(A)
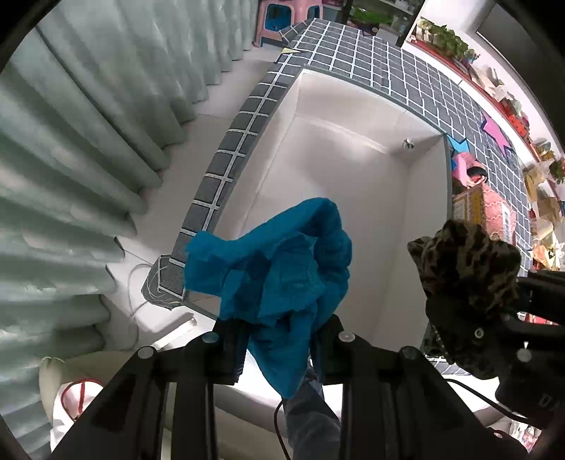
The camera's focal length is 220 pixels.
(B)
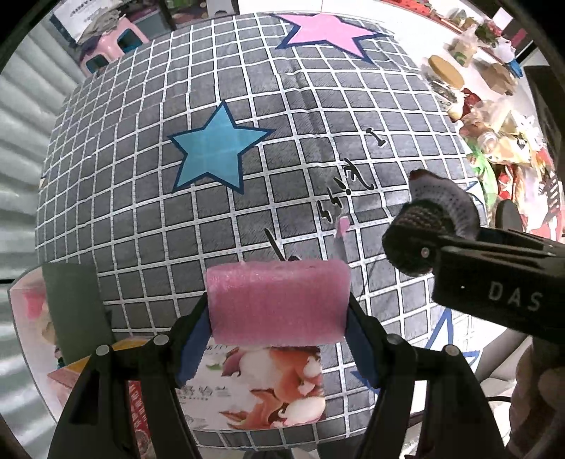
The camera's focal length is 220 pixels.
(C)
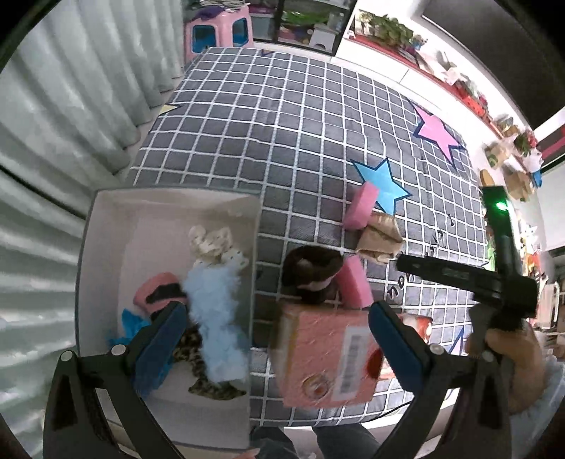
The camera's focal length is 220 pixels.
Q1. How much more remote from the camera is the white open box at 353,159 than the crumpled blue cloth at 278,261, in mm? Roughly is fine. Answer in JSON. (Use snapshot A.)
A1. {"answer_mm": 191}

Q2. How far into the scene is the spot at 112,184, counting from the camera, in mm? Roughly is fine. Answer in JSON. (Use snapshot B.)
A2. {"answer_mm": 256}

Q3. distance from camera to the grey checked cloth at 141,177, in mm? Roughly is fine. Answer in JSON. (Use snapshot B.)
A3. {"answer_mm": 256}

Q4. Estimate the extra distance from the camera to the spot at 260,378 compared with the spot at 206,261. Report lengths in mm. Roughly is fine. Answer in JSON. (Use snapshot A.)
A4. {"answer_mm": 617}

